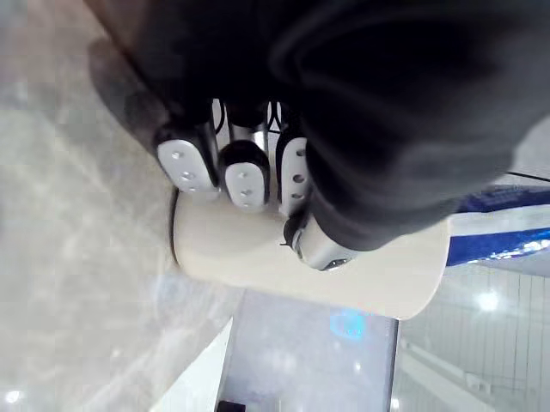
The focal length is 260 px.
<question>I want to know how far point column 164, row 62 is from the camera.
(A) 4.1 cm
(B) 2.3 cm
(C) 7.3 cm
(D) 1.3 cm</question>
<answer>C</answer>
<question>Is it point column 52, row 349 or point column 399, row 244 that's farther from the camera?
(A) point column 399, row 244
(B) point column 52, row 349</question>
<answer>A</answer>
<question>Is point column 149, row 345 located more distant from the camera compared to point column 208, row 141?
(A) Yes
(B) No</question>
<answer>A</answer>
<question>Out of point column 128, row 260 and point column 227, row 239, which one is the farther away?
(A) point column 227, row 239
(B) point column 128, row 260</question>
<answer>A</answer>
